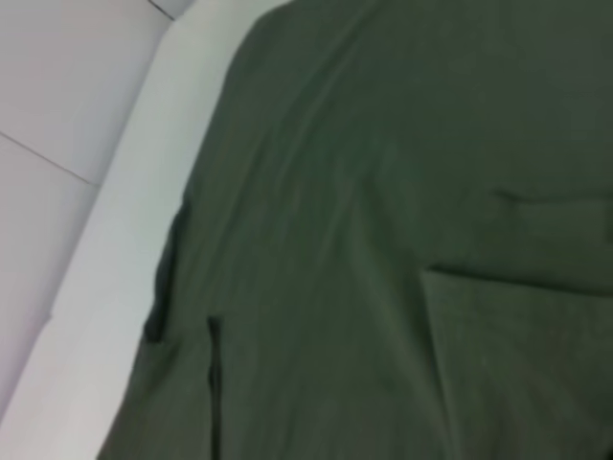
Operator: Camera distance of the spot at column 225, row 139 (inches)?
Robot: 24.6 inches
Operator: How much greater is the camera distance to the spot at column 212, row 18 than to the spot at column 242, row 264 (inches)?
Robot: 17.3 inches
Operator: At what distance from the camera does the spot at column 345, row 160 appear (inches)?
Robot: 17.0 inches
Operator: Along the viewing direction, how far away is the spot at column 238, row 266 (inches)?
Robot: 18.7 inches
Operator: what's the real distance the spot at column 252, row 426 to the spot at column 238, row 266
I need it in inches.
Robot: 5.8 inches
